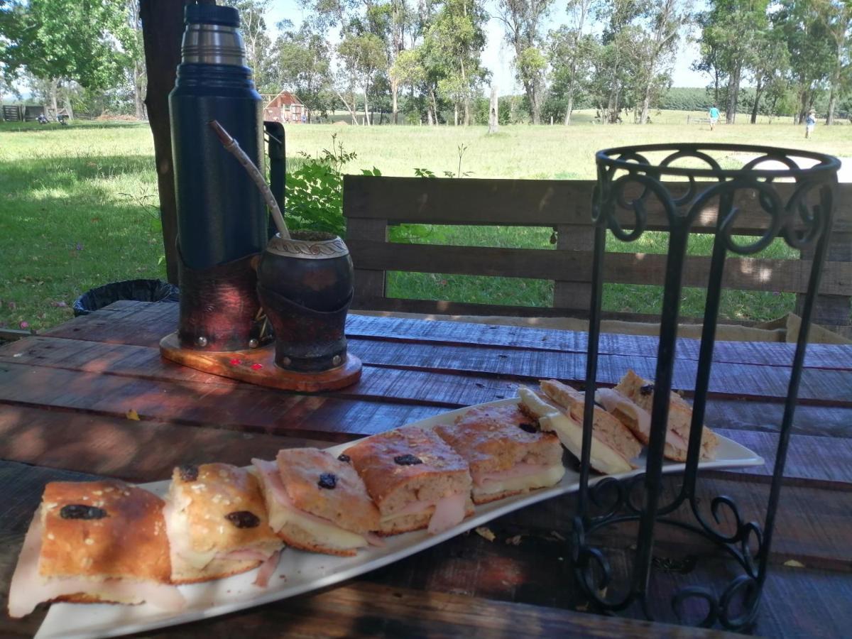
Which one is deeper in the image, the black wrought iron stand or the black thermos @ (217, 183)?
black thermos
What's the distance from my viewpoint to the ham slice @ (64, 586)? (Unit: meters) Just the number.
0.568
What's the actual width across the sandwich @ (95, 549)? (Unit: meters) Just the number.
0.081
